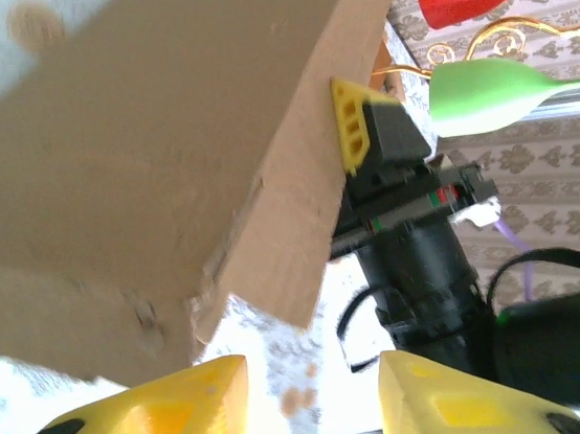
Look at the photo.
Prompt: Which is closer to the camera if you compare the surface at <340, 365> and the surface at <330, 8>?
a: the surface at <330, 8>
b: the surface at <340, 365>
Response: a

Prompt: What's the depth to the surface at <83, 0>?
a: 33.0 cm
b: 59.6 cm
Response: a

Prompt: Identify whichever of the surface at <372, 397> and the surface at <178, 417> lies farther from the camera.
a: the surface at <372, 397>
b: the surface at <178, 417>
Response: a

Prompt: Please report the distance between the lens and the surface at <155, 234>.
a: 10.8 cm
b: 15.7 cm
c: 5.0 cm
d: 7.4 cm
Response: b

Prompt: Tell me how far it is between the surface at <340, 365> and the surface at <83, 0>.
a: 55.6 cm
b: 84.7 cm
Response: a

Prompt: So how far is the surface at <536, 83> from the surface at <155, 234>?
a: 40.6 cm
b: 17.7 cm
c: 26.8 cm
Response: a

